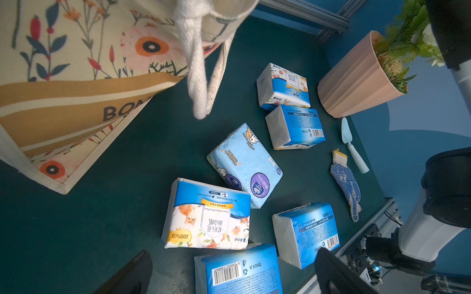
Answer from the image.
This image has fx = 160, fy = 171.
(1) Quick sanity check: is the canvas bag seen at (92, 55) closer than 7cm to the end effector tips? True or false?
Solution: false
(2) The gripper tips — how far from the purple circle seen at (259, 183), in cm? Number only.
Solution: 22.2
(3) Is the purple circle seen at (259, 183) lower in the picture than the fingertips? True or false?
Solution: false
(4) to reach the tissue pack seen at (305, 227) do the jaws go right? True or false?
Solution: true
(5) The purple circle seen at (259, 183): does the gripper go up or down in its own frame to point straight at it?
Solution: down
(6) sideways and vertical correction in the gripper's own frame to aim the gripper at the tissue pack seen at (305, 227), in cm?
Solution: 14.1 right; 17.7 down
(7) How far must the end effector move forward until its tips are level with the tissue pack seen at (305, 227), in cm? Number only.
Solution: 16.6
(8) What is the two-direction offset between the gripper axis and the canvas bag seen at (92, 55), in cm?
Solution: 10.6 left; 9.5 up
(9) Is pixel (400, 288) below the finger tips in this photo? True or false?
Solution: true
